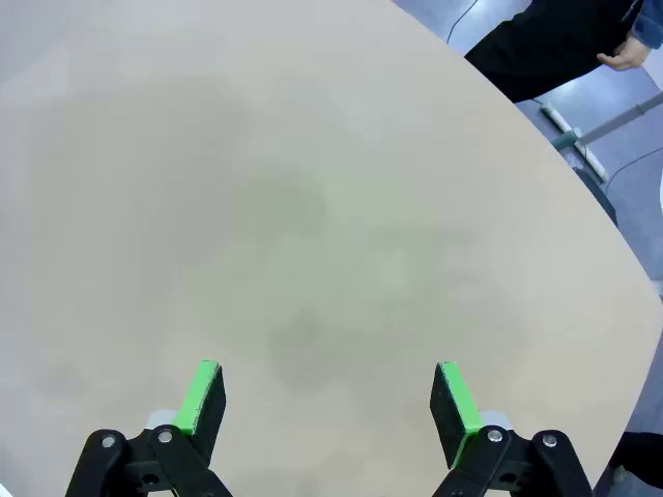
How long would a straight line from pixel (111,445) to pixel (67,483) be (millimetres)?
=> 228 millimetres.
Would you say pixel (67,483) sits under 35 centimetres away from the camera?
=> Yes.
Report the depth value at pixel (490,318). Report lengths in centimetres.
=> 29.0 centimetres.
